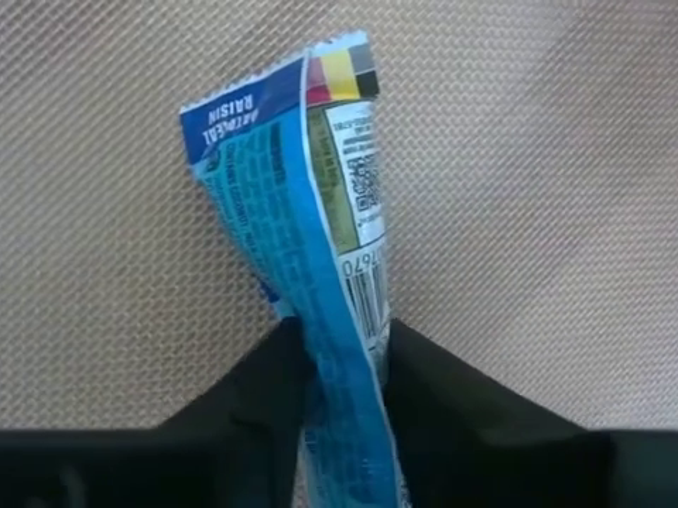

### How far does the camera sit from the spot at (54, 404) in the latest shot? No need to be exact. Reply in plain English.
The range from the camera to the spot at (54, 404) in the latest shot is 0.09 m.

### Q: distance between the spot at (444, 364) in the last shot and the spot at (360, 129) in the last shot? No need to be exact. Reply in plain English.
The distance of the spot at (444, 364) in the last shot from the spot at (360, 129) in the last shot is about 0.04 m.

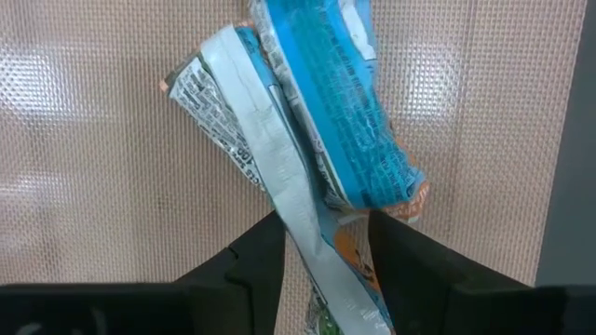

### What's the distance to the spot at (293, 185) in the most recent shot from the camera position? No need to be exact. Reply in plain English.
The estimated depth of the spot at (293, 185) in the most recent shot from the camera is 0.09 m.

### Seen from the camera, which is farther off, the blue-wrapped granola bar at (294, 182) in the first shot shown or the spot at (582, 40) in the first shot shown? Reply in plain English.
Of the blue-wrapped granola bar at (294, 182) in the first shot shown and the spot at (582, 40) in the first shot shown, the one sitting further away is the spot at (582, 40) in the first shot shown.

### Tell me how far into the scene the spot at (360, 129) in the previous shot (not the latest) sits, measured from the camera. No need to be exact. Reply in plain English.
Relative to the camera, the spot at (360, 129) in the previous shot (not the latest) sits at a depth of 0.08 m.

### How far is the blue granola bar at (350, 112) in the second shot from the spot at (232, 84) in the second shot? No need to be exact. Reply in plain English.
The distance of the blue granola bar at (350, 112) in the second shot from the spot at (232, 84) in the second shot is about 0.04 m.

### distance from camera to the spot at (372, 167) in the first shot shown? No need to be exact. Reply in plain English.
The spot at (372, 167) in the first shot shown appears at a camera distance of 0.09 m.

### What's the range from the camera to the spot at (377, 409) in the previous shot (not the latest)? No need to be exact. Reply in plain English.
Measured from the camera, the spot at (377, 409) in the previous shot (not the latest) is 0.09 m away.

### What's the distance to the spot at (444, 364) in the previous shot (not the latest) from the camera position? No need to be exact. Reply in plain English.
Looking through the camera, the spot at (444, 364) in the previous shot (not the latest) is about 0.08 m away.

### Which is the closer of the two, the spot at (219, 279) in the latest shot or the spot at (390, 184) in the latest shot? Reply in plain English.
In the depth comparison of the spot at (219, 279) in the latest shot and the spot at (390, 184) in the latest shot, the closer one is the spot at (219, 279) in the latest shot.

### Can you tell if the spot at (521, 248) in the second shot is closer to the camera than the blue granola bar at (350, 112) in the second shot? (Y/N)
N.

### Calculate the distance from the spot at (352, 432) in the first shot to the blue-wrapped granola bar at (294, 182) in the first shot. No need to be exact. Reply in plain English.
The spot at (352, 432) in the first shot and the blue-wrapped granola bar at (294, 182) in the first shot sit about 0.05 m from each other.

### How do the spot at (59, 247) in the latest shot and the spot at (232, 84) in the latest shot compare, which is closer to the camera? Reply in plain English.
The nearer to the camera, of the spot at (59, 247) in the latest shot and the spot at (232, 84) in the latest shot, is the spot at (232, 84) in the latest shot.

